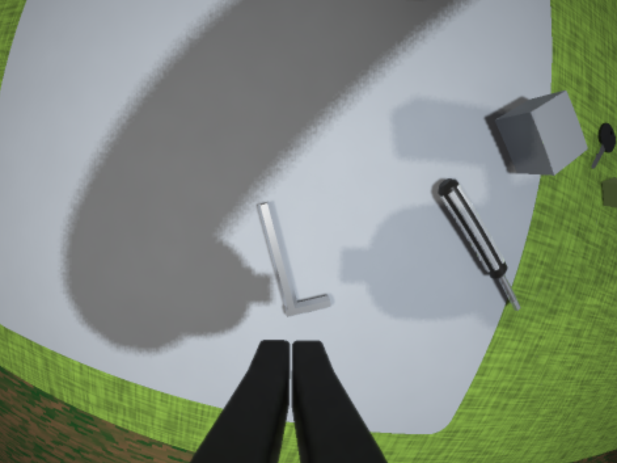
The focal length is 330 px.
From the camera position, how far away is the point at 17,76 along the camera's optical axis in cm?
17.1

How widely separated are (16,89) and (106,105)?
0.102 metres

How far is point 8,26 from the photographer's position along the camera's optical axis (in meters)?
0.162

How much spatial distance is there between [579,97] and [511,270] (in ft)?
0.526

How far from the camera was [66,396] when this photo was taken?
22.3 centimetres

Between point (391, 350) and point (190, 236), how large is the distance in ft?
0.519

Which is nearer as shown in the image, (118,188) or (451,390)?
(118,188)

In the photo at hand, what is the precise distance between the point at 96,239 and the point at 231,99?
0.439 feet

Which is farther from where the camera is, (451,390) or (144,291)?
(451,390)

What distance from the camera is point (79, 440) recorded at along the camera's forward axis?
100.4 cm

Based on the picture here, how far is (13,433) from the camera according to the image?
1007mm

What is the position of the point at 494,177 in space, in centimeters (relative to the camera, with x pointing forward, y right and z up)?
(20.2, 12.9, 3.7)

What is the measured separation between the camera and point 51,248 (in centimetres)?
19.7

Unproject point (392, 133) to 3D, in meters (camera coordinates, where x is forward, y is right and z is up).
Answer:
(0.195, 0.053, 0.061)

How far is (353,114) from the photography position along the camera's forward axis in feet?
0.629

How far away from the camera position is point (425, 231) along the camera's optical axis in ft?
0.677
